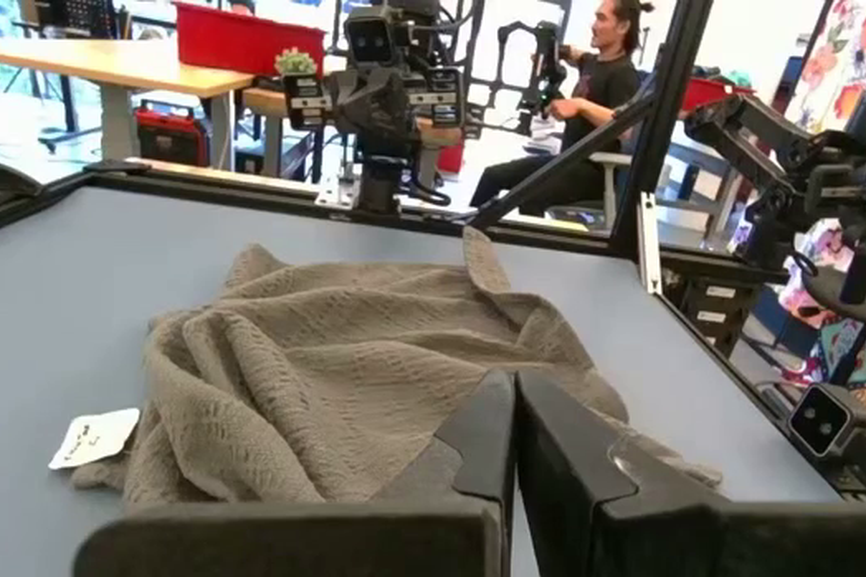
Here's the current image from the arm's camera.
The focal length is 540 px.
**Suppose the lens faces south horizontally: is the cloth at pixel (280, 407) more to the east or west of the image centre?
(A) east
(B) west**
(A)

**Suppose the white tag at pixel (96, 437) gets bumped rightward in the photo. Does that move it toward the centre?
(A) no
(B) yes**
(B)

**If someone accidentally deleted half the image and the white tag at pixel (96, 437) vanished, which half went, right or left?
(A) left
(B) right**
(A)

